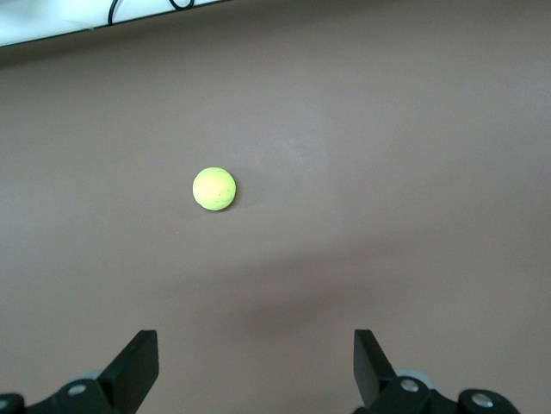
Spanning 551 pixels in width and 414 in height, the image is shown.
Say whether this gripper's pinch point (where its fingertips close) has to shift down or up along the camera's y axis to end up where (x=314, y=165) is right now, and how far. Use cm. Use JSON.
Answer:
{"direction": "up", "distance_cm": 14.1}

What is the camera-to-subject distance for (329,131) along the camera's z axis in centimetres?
57.4

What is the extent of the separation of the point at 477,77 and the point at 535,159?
0.568ft

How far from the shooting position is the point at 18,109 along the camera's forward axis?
586mm

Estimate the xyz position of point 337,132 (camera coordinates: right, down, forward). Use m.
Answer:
(0.103, -0.135, 0.574)

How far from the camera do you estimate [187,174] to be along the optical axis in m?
0.58

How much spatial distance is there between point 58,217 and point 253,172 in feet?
1.18

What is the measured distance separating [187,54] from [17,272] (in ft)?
1.62

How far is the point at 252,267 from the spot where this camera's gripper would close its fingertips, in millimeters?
427

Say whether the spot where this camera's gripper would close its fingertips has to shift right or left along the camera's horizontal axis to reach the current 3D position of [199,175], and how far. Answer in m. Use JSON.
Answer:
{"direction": "left", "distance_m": 0.121}

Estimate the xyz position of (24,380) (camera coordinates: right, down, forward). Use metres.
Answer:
(-0.461, 0.308, 0.603)

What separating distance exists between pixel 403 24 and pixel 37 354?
0.87 m

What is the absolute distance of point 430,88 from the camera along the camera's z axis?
566 mm

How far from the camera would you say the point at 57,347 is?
60.1 centimetres

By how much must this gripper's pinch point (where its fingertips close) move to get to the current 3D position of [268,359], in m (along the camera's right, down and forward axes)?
(-0.008, 0.203, 0.431)

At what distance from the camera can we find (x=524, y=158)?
0.57m

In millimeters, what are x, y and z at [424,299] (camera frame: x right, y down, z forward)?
(258, 156, 584)

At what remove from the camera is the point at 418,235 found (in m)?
0.58

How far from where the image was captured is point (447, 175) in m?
0.57

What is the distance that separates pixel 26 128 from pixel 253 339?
0.55 meters

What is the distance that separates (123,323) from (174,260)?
0.490 feet

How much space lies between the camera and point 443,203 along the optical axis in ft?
1.88
